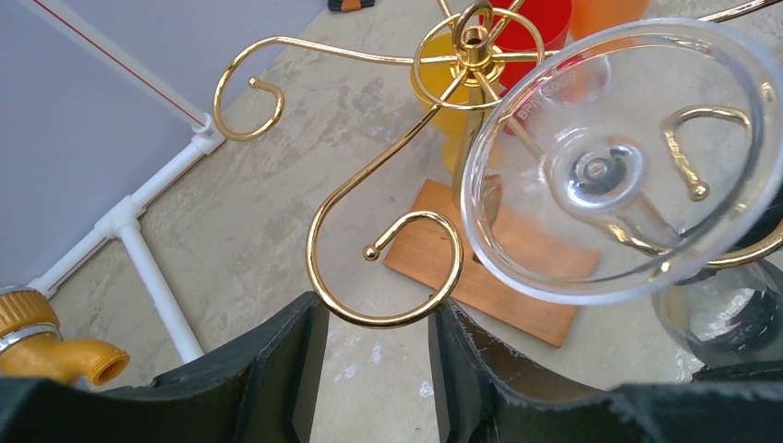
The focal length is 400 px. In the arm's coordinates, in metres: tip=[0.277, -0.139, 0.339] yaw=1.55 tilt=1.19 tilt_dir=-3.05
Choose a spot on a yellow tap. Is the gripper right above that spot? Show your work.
Yellow tap: at (46, 346)
Where the gripper would land: (464, 338)
Gap right in the picture ≈ -0.194 m
Gap up in the picture ≈ -0.018 m
Picture right, in the arm's axes = (cos(yaw), sin(yaw)) = (cos(1.55), sin(1.55)) = (0.021, 1.000)
Picture up, in the arm's axes = (-sin(yaw), cos(yaw)) = (-1.000, 0.021)
Move = gap right · picture right + gap up · picture up = -0.194 · (0.021, 1.000) + (-0.018) · (-1.000, 0.021) = (0.014, -0.194) m
Target = tip + move = (0.277, -0.139) + (0.014, -0.194) = (0.291, -0.333) m
Distance to move = √(0.014² + (-0.194)²) = 0.195 m
Lined up (within 0.02 m)? 0.195 ≥ 0.02, so no
